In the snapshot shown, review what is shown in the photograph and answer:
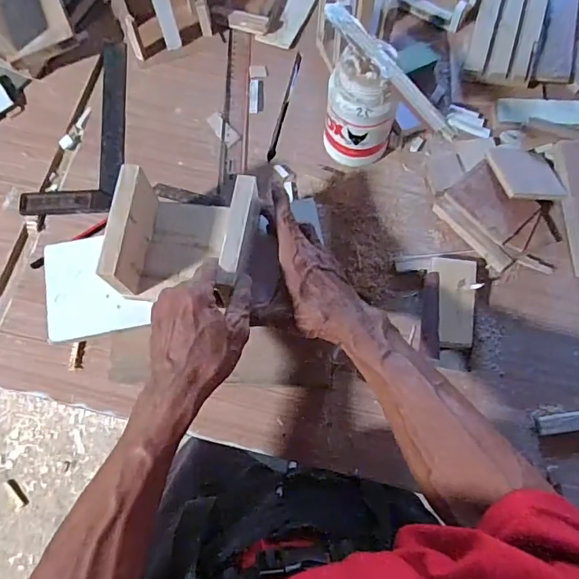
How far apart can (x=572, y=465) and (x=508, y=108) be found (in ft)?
1.44

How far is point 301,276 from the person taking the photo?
457 mm

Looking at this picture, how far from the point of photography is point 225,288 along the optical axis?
0.43 m

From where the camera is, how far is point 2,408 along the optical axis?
1244 mm

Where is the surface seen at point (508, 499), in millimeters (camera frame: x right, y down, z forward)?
(141, 135, 308)

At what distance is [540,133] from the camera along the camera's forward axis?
24.09 inches

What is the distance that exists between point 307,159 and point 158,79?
23.0cm

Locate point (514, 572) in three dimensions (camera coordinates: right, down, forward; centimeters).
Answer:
(12.2, 15.3, 25.8)

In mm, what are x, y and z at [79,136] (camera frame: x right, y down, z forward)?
(-267, -194, 623)

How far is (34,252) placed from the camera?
0.58 meters

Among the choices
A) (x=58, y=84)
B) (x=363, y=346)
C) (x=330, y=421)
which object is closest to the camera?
(x=363, y=346)

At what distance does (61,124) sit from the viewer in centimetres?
62.6

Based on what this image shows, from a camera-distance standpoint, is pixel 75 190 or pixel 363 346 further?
pixel 75 190

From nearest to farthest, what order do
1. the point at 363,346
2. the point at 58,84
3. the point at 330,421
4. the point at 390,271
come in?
the point at 363,346, the point at 330,421, the point at 390,271, the point at 58,84

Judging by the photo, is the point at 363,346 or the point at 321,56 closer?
the point at 363,346

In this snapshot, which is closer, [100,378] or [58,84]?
[100,378]

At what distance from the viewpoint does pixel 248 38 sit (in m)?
0.67

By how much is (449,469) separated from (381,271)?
0.26 meters

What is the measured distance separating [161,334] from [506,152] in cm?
48.7

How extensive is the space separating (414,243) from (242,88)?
12.13 inches

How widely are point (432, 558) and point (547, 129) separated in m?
0.54

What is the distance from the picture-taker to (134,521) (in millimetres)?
331

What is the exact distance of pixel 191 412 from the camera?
0.37 meters
